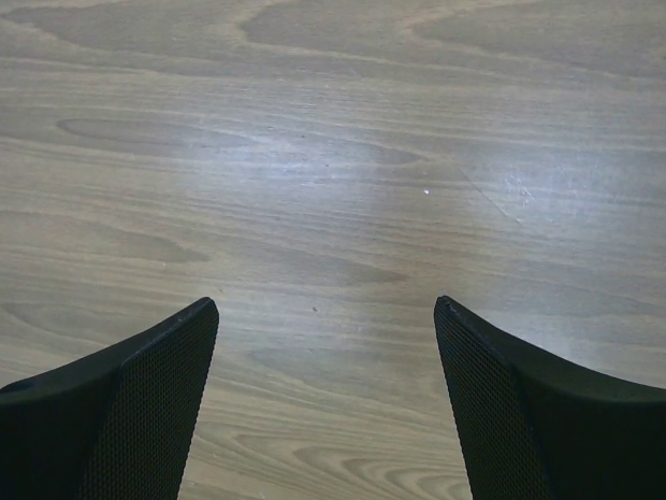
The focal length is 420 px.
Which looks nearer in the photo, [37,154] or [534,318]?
[534,318]

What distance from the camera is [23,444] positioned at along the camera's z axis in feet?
0.202

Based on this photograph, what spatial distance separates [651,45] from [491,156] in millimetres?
94

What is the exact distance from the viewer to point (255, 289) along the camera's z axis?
28.6cm

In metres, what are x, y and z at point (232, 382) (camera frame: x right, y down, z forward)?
(-0.071, 0.094, 0.300)

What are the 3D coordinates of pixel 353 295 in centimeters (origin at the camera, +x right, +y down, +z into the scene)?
(1.3, 2.9, 27.0)

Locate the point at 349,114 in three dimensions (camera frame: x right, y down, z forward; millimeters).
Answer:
(10, -82, 256)

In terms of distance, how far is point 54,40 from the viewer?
0.300 metres

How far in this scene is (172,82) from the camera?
282 mm

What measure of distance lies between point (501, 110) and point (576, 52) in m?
0.047

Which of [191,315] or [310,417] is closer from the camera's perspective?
[191,315]

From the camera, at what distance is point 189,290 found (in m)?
0.299

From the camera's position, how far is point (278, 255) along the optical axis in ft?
0.915

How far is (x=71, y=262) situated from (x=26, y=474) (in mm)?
300

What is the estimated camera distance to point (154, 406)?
103mm

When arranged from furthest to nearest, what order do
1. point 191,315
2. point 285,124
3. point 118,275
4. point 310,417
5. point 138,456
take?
point 118,275 → point 310,417 → point 285,124 → point 191,315 → point 138,456

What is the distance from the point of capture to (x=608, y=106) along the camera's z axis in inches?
8.73

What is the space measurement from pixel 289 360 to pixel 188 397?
166 mm

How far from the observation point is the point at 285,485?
0.984ft

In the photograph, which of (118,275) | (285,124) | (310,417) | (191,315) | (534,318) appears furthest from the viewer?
(118,275)

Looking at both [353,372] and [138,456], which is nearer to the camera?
[138,456]

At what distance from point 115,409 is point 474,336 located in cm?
8.4

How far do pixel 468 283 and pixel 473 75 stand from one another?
0.392 ft
